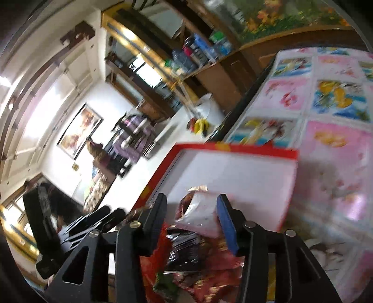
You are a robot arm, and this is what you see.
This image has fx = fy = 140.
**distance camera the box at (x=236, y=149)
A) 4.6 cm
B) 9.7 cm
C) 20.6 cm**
C

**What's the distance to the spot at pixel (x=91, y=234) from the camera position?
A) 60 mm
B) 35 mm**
A

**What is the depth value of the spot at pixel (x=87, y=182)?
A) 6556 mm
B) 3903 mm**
B

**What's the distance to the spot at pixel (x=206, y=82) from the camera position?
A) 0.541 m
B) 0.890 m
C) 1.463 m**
C

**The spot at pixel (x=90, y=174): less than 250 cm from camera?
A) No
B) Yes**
A

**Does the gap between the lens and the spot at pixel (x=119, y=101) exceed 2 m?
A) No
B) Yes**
B

